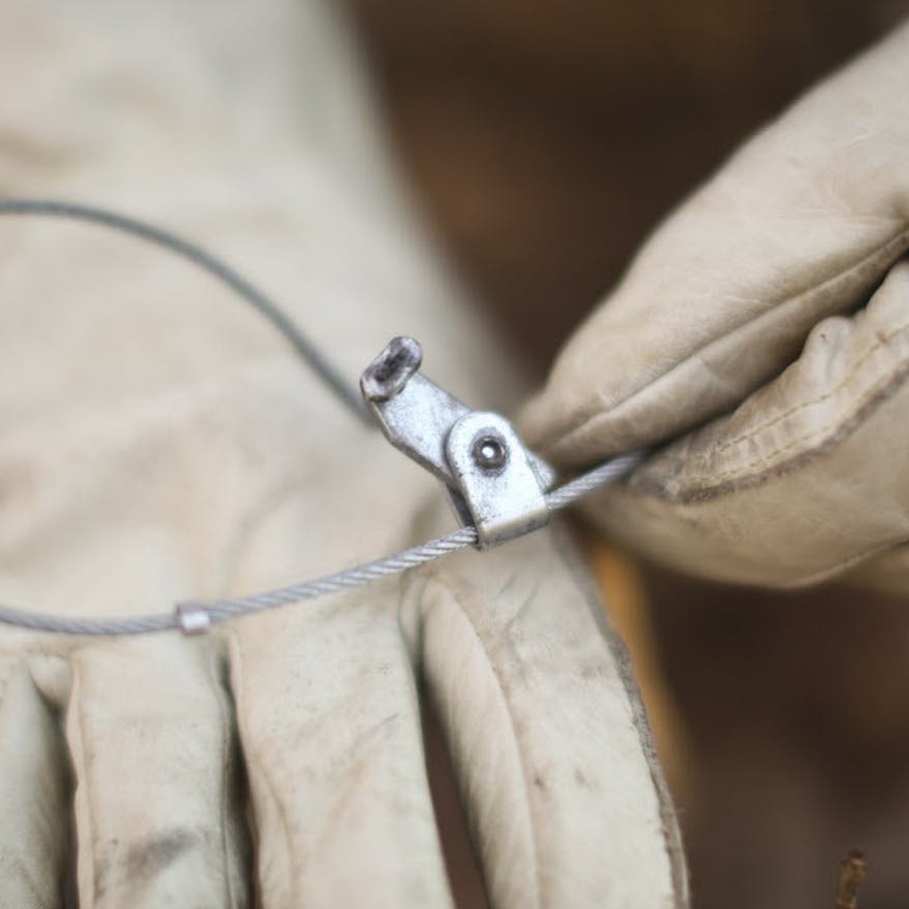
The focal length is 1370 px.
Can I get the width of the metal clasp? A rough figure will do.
16 mm.
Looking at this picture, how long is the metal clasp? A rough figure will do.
44 mm.
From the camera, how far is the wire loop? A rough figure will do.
262 mm.
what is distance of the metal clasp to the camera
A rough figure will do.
256 mm.
